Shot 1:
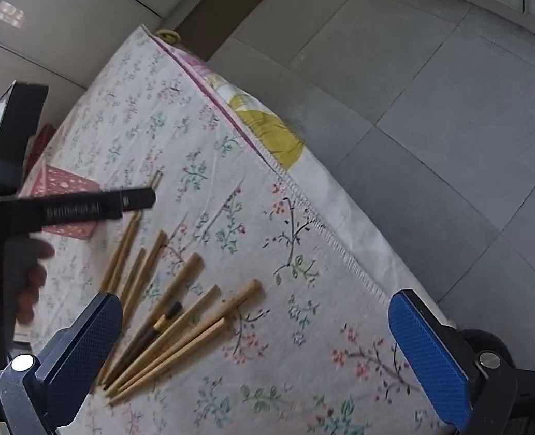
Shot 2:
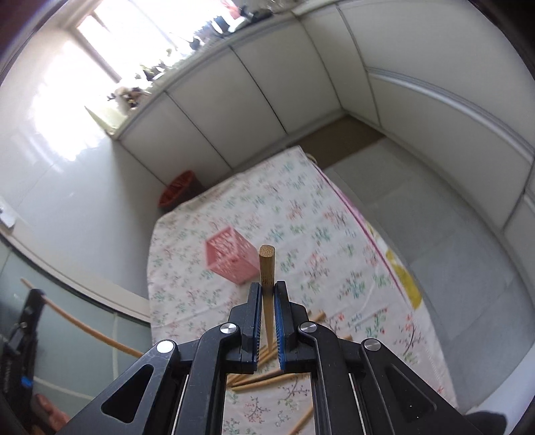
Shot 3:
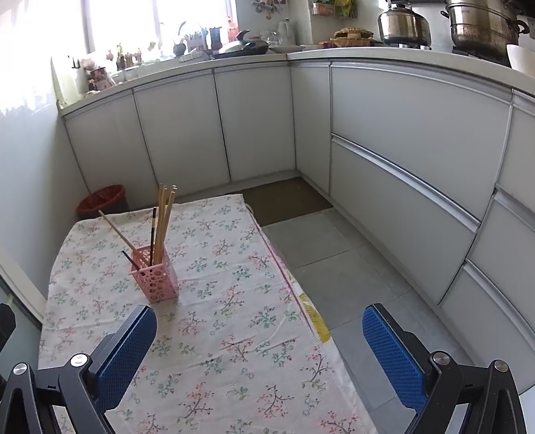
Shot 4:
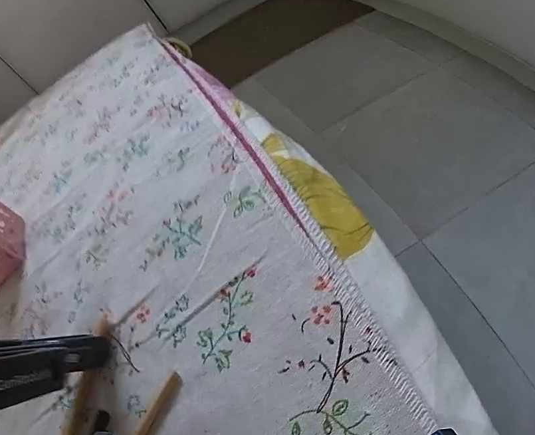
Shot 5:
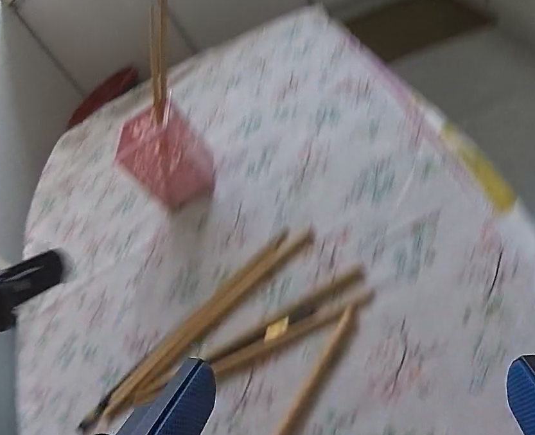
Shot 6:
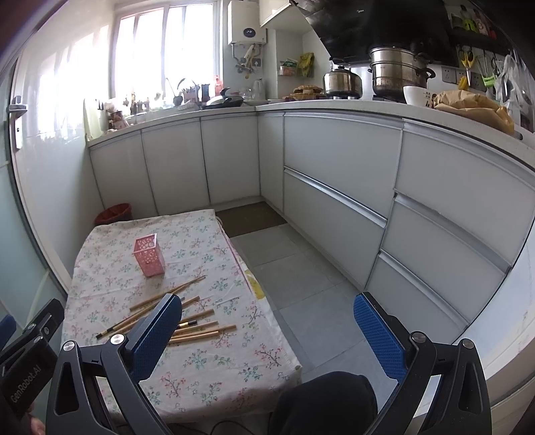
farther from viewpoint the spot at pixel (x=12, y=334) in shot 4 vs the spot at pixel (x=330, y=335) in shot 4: the spot at pixel (x=12, y=334) in shot 4
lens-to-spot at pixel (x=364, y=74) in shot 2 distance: 24.1 in
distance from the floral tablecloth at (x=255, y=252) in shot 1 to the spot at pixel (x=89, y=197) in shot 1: 5.0 in
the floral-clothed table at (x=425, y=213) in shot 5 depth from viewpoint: 11.2 in
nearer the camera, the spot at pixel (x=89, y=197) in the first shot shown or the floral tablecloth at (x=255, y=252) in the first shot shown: the spot at pixel (x=89, y=197) in the first shot shown
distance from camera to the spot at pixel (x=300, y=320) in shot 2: 3.4 in
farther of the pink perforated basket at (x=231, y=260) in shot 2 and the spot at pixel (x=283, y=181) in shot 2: the spot at pixel (x=283, y=181) in shot 2
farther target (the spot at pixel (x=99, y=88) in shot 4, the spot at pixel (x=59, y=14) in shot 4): the spot at pixel (x=59, y=14) in shot 4
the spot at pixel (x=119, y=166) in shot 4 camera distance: 13.4 in
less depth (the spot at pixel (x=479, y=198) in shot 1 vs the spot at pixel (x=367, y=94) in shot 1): the spot at pixel (x=479, y=198) in shot 1
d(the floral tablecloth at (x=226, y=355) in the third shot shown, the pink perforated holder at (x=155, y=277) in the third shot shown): 8.0 in
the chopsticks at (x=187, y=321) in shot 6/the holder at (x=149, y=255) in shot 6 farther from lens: the holder
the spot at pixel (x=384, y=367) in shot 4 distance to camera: 5.9 in
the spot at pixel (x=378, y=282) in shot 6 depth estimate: 27.0 in
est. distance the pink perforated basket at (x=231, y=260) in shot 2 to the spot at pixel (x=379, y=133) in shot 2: 41.0 in
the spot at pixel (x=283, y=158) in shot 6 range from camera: 44.2 in
